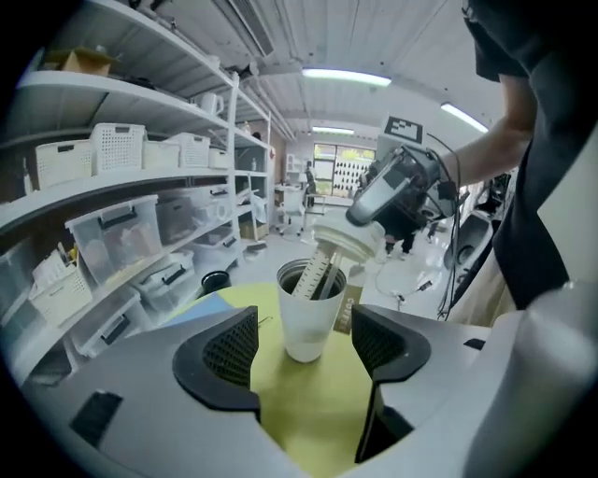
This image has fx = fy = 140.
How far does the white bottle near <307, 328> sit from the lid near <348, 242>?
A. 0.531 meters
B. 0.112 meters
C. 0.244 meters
B. 0.112 meters

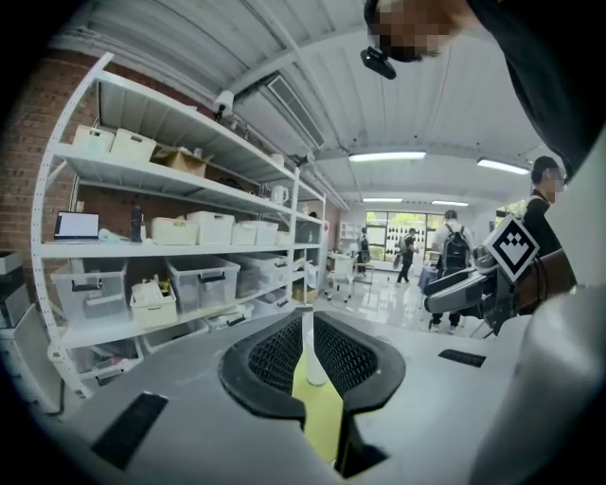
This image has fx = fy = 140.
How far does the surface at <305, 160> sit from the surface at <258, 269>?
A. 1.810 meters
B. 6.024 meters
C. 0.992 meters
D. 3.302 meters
A. 1.810 meters

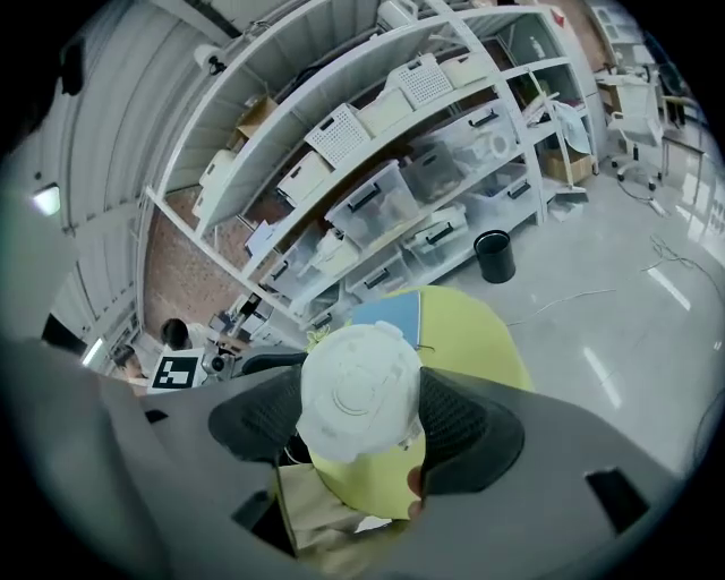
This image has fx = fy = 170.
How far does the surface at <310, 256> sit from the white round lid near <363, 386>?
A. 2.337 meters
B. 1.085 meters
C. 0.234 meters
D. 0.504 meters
B. 1.085 meters

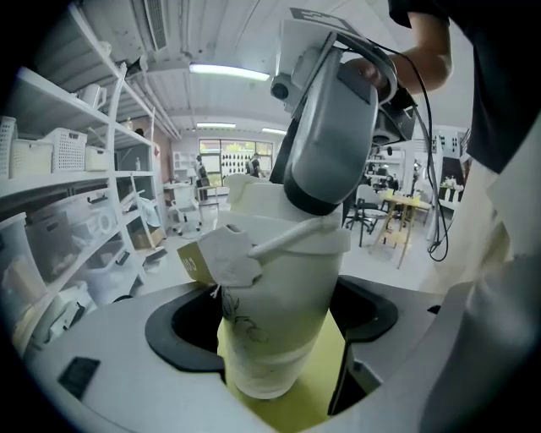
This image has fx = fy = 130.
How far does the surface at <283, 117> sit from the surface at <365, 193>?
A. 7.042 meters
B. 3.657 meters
B. 3.657 meters

